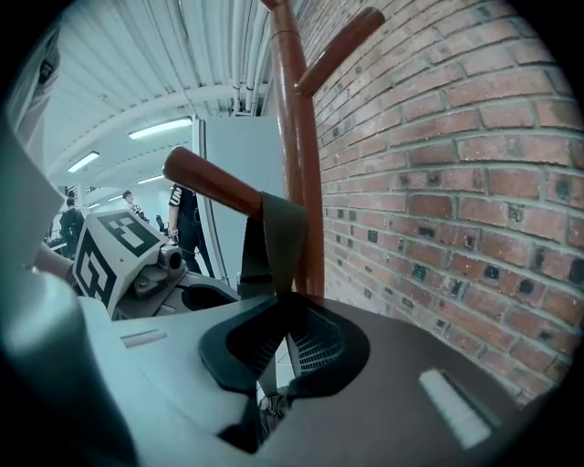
Input: Which is more close to camera, the point at (230,150) or the point at (389,134)?
Output: the point at (389,134)
Input: Point to a peg, then give the depth in inches. Not visible? Then just say "NOT_FOUND".
Output: (212,181), 3.0 inches
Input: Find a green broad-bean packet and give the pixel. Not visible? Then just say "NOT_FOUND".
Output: NOT_FOUND
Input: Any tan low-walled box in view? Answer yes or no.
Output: no
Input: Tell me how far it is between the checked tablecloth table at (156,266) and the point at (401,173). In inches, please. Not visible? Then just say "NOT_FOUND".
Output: NOT_FOUND
